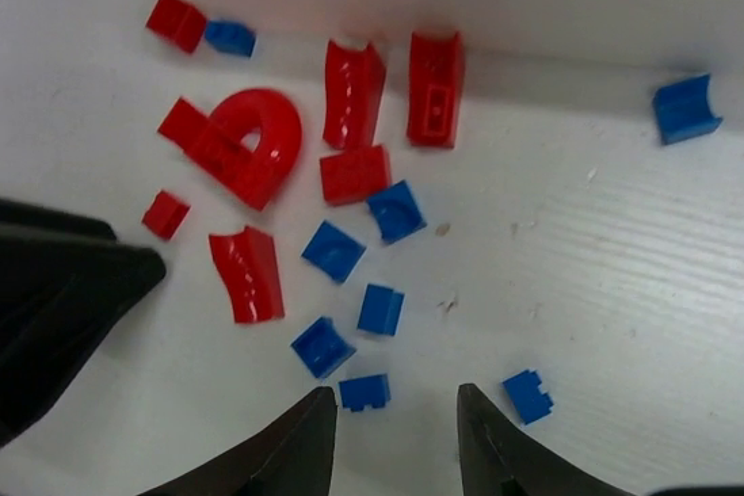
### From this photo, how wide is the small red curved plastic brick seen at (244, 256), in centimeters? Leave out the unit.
2.0

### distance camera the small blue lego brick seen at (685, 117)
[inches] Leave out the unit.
6.6

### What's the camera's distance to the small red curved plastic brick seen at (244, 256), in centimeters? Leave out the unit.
18.9

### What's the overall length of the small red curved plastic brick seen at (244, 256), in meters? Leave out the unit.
0.032

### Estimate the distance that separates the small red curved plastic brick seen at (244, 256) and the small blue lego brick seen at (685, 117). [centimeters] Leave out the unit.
15.3

